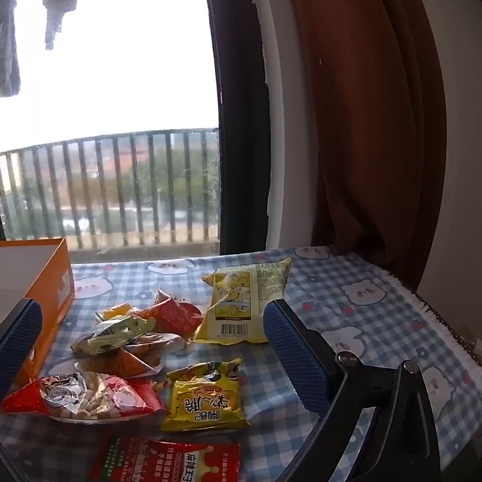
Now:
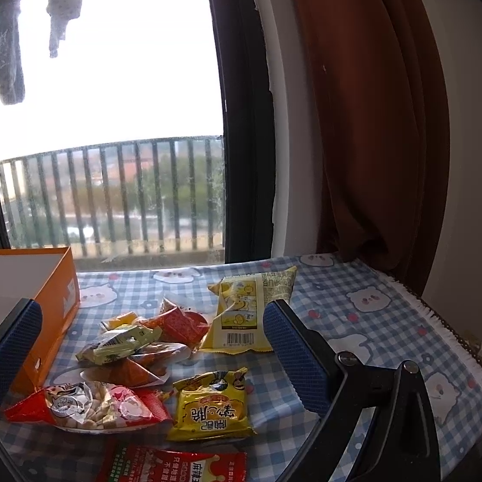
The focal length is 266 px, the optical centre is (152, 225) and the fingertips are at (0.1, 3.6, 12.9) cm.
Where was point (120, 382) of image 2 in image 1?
[114, 372]
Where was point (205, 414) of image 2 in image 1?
[198, 405]
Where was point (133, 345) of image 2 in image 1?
[127, 335]
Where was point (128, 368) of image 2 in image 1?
[122, 358]
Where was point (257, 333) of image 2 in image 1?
[251, 324]
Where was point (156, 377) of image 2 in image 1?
[150, 368]
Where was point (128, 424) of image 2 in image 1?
[122, 414]
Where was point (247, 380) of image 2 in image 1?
[241, 371]
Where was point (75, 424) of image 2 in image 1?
[69, 415]
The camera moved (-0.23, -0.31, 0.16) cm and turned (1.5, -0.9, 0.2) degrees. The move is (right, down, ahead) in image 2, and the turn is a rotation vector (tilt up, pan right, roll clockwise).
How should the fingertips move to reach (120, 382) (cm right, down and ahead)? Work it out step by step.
In image 1: (114, 372)
Lens distortion: too large to triangulate
Estimated depth: about 28.4 cm
Right of the camera: about -4.0 cm
Down from the camera: about 19.2 cm
From the fingertips = (right, down, depth) - fingertips = (-4.0, 19.2, 28.4) - (0.1, 3.6, 12.9) = (-4.1, 15.6, 15.5) cm
If I closed now, would that point be between the fingertips? no
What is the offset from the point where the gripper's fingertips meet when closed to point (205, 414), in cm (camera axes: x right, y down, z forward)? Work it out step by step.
In image 1: (198, 405)
Lens distortion: too large to triangulate
Estimated depth: about 21.8 cm
Right of the camera: about 5.4 cm
Down from the camera: about 19.3 cm
From the fingertips = (right, down, depth) - fingertips = (5.4, 19.3, 21.8) - (0.1, 3.6, 12.9) = (5.3, 15.7, 8.9) cm
If I closed now, would that point be between the fingertips? no
